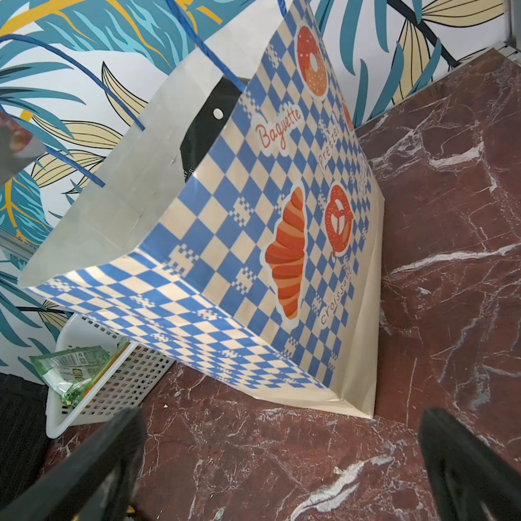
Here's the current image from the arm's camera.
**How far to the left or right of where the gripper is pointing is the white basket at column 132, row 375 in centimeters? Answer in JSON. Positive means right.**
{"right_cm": -22.9}

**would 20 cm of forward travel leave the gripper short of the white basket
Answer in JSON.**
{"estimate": true}

